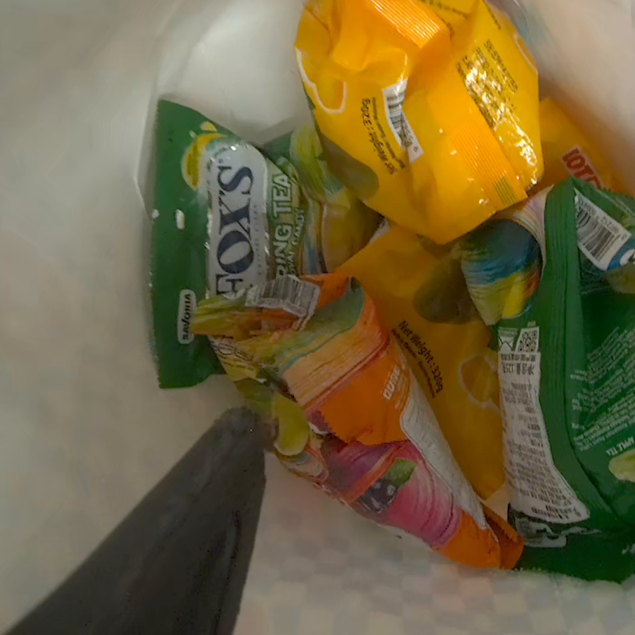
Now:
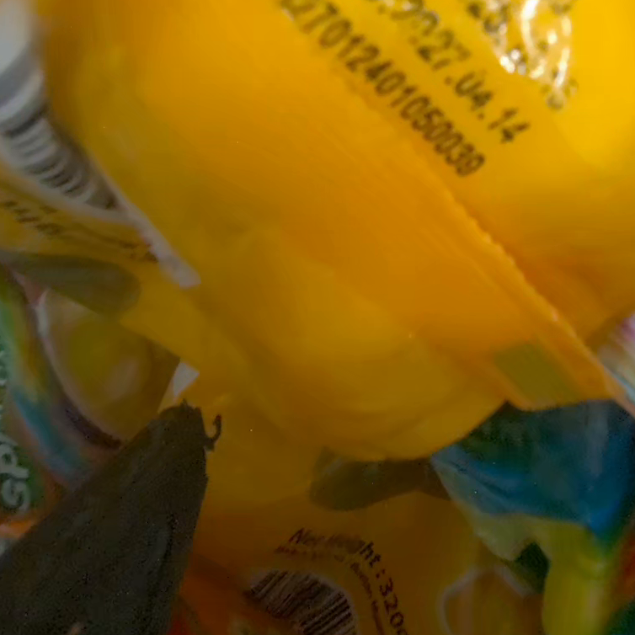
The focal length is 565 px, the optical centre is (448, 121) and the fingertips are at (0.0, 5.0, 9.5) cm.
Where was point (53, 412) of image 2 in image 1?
[316, 255]
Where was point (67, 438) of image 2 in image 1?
[316, 267]
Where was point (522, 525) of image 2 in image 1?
[495, 283]
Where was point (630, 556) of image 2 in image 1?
[530, 278]
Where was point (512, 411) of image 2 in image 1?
[497, 217]
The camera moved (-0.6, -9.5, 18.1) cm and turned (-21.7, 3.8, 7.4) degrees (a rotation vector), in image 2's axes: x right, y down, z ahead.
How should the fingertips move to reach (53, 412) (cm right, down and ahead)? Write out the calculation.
In image 1: (316, 255)
Lens distortion: small
With the camera's turn undone = (316, 255) rotated by (21.7, -3.8, -7.4) degrees = (283, 57)
Parallax in y = 57 - 412 = -355 px
Pixels from centre = 57 - 121 = -64 px
Depth = (focal length × move down - pixels from centre × move ahead) / parallax = (565 × (-9.5) - (-64) × 18.1) / (-355) = (-5367.5 - (-1158.4)) / (-355) = -4209.1 / (-355) = 11.9 cm
Right of the camera ≈ -8.4 cm
Down from the camera ≈ 5.8 cm
From the fingertips = (right, down, depth) - fingertips = (-8.4, 5.8, 11.9) - (0.0, 5.0, 9.5) = (-8.4, 0.8, 2.4) cm
Between the fingers? no
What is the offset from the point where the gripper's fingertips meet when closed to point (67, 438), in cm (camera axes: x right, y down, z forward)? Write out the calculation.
In image 1: (316, 267)
Lens distortion: small
With the camera's turn undone = (316, 267) rotated by (21.7, -3.8, -7.4) degrees = (286, 69)
Parallax in y = 69 - 438 = -369 px
Pixels from centre = 69 - 121 = -52 px
Depth = (focal length × move down - pixels from centre × move ahead) / parallax = (565 × (-9.5) - (-52) × 18.1) / (-369) = (-5367.5 - (-941.2)) / (-369) = -4426.3 / (-369) = 12.0 cm
Right of the camera ≈ -8.1 cm
Down from the camera ≈ 6.3 cm
From the fingertips = (right, down, depth) - fingertips = (-8.1, 6.3, 12.0) - (0.0, 5.0, 9.5) = (-8.1, 1.3, 2.5) cm
Between the fingers? no
